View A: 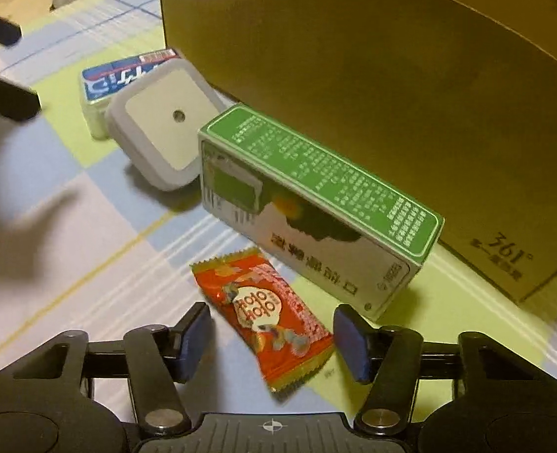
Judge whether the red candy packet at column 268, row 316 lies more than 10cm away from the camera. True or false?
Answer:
True.
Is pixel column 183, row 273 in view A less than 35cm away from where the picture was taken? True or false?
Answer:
True.
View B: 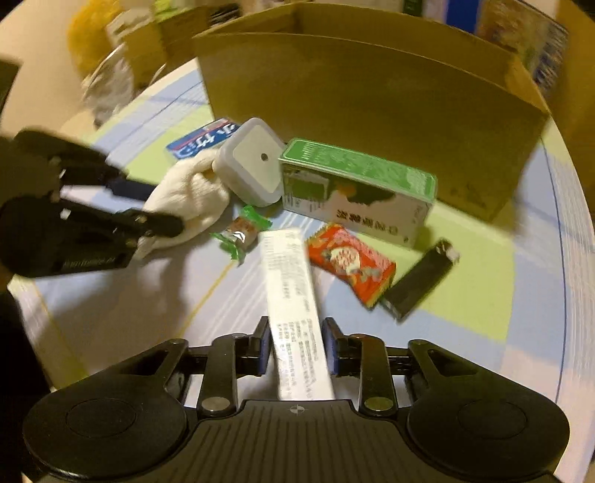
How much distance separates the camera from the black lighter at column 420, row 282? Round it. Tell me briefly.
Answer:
The black lighter at column 420, row 282 sits about 19cm away.
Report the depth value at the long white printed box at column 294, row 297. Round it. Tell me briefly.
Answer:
13cm, roughly.
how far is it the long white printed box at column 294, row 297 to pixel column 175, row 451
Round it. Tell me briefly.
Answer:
Roughly 10cm in a straight line.
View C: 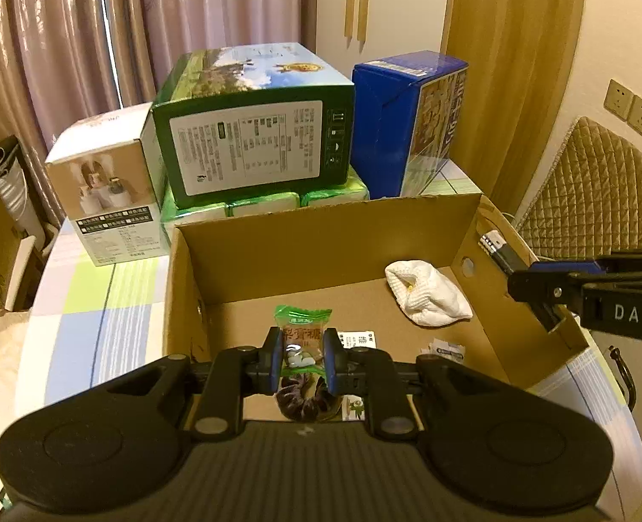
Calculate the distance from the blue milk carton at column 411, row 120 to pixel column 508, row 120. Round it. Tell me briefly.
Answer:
About 52cm.
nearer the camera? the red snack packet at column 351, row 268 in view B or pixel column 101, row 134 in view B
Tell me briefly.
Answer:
That would be the red snack packet at column 351, row 268 in view B.
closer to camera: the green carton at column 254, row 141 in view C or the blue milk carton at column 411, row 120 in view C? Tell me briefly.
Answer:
The green carton is closest.
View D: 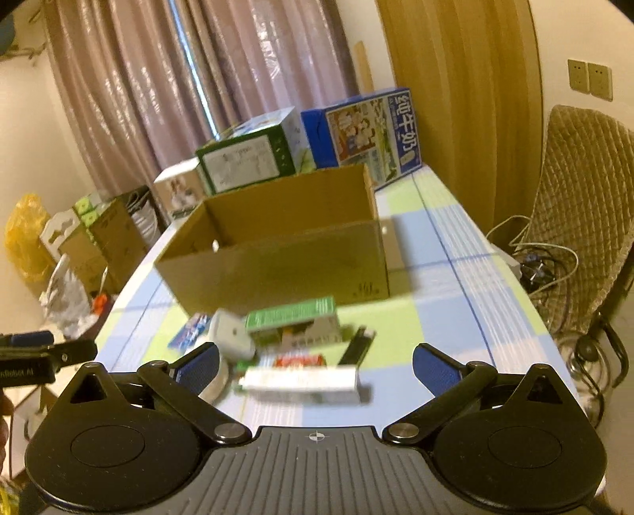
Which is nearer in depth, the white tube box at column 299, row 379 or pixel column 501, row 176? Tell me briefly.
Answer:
It looks like the white tube box at column 299, row 379 is nearer.
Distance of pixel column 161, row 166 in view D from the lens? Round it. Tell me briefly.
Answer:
Somewhere near 156cm.
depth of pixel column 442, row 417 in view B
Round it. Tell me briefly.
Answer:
Depth: 5cm.
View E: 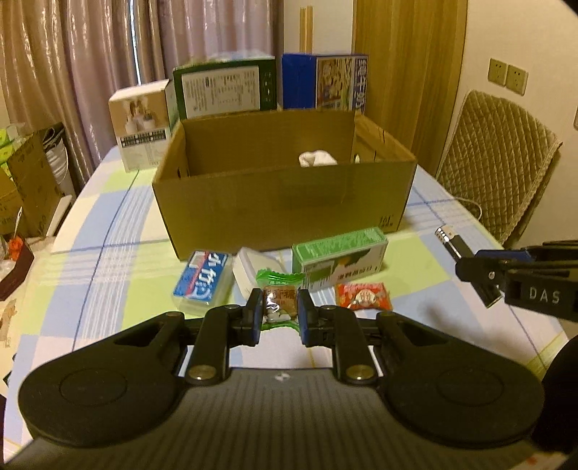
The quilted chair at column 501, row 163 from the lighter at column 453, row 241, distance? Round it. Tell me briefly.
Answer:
Just about 78cm.
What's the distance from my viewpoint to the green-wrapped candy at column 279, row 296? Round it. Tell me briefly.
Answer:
Estimated at 14cm.
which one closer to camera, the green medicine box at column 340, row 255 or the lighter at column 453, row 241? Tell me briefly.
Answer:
It looks like the lighter is nearer.
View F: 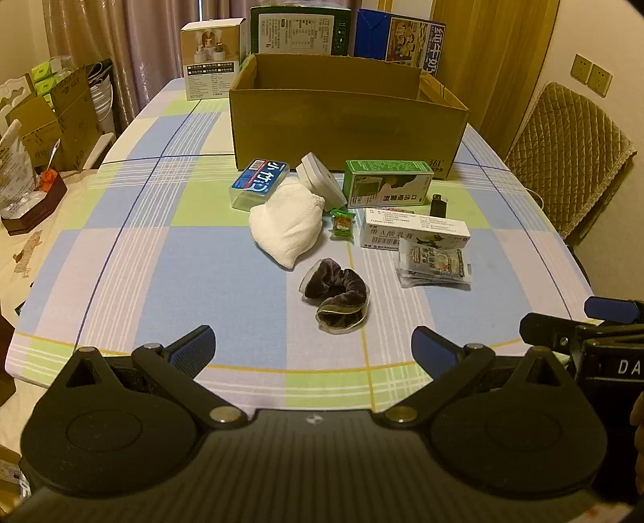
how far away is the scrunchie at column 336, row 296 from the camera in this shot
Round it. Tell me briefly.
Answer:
Close to 26cm.
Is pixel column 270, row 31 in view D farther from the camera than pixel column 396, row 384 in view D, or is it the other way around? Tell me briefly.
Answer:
Pixel column 270, row 31 in view D is further away.
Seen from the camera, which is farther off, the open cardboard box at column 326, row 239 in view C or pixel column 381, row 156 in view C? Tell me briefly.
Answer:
I think pixel column 381, row 156 in view C.
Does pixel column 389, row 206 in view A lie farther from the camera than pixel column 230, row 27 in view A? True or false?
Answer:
False.
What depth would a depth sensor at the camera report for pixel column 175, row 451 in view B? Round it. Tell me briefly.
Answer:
4cm, roughly.
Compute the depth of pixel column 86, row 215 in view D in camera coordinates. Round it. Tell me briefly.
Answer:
Approximately 125cm.
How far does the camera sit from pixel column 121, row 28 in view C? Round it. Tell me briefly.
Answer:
The camera is 75cm from pixel column 121, row 28 in view C.
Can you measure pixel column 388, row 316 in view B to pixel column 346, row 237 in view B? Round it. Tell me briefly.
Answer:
About 7cm, straight-line.
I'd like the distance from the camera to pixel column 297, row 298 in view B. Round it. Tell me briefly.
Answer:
Depth: 13cm.
